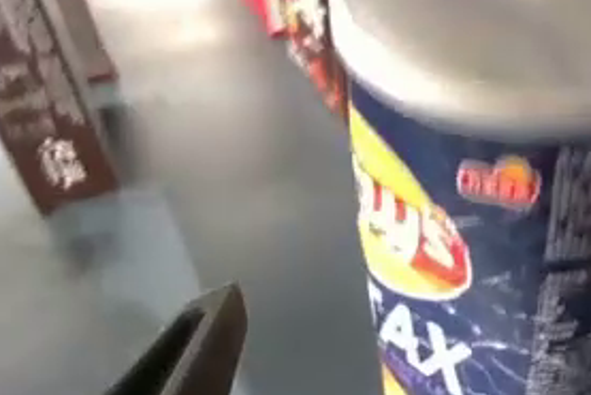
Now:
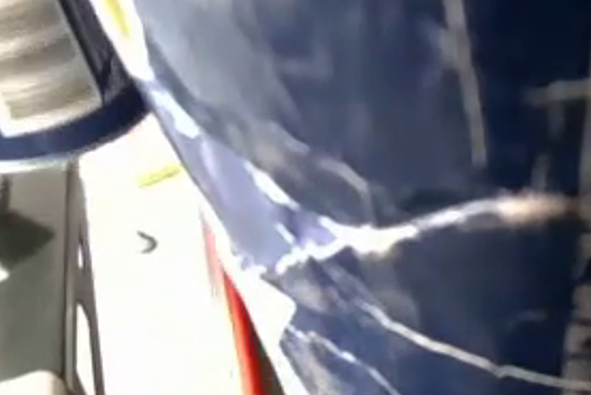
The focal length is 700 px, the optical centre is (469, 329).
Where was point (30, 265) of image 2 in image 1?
out of view
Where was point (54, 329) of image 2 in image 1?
out of view
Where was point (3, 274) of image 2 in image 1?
out of view
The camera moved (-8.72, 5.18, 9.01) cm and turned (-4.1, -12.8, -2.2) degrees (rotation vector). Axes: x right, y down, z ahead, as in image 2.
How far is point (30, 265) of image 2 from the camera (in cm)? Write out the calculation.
Same point in image 1: out of view, so can't triangulate
Depth by eye ≈ 42.2 cm
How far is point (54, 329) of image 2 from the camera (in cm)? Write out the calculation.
Same point in image 1: out of view, so can't triangulate
Depth by eye ≈ 39.3 cm
